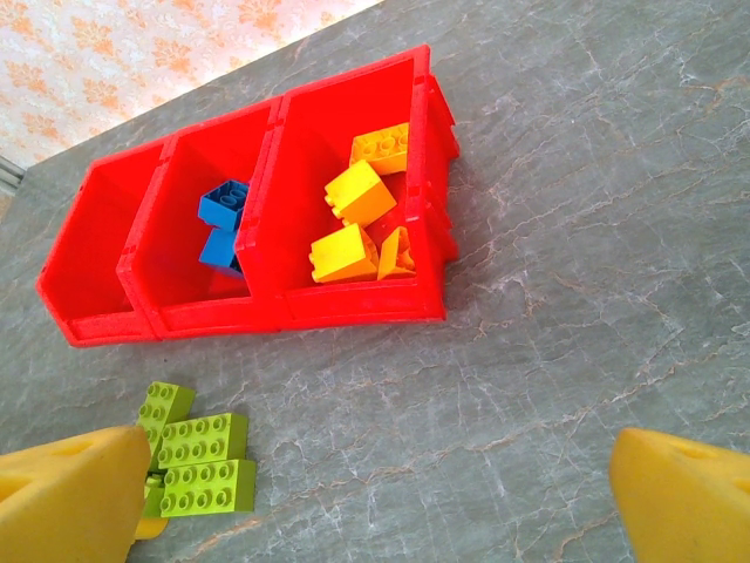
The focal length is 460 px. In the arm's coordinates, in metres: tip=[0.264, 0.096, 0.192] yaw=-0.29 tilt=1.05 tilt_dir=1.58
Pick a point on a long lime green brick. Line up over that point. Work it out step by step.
Long lime green brick: pixel (219, 487)
Where the gripper would land: (540, 502)
Offset right in the picture: about -0.197 m
Offset up in the picture: about 0.014 m
Picture right, in the arm's axes = (cos(yaw), sin(yaw)) = (cos(-0.29), sin(-0.29)) = (0.958, -0.286)
Picture up, in the arm's axes = (-sin(yaw), cos(yaw)) = (0.286, 0.958)
Move = offset right * picture right + offset up * picture up = -0.197 * (0.958, -0.286) + 0.014 * (0.286, 0.958) = (-0.185, 0.070) m
Goal = tip + move = (0.264, 0.096) + (-0.185, 0.070) = (0.079, 0.166) m
Length of the move = sqrt((-0.185)^2 + 0.070^2) = 0.198 m
Lined up to begin with (within 0.02 m)? 0.198 >= 0.02, so no
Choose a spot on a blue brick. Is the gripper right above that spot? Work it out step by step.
Blue brick: pixel (219, 208)
Where the gripper would land: (540, 502)
Offset right in the picture: about -0.197 m
Offset up in the picture: about 0.212 m
Picture right, in the arm's axes = (cos(yaw), sin(yaw)) = (cos(-0.29), sin(-0.29)) = (0.958, -0.286)
Picture up, in the arm's axes = (-sin(yaw), cos(yaw)) = (0.286, 0.958)
Move = offset right * picture right + offset up * picture up = -0.197 * (0.958, -0.286) + 0.212 * (0.286, 0.958) = (-0.128, 0.259) m
Goal = tip + move = (0.264, 0.096) + (-0.128, 0.259) = (0.136, 0.355) m
Length of the move = sqrt((-0.128)^2 + 0.259^2) = 0.289 m
Lined up (within 0.02 m)? 0.289 >= 0.02, so no
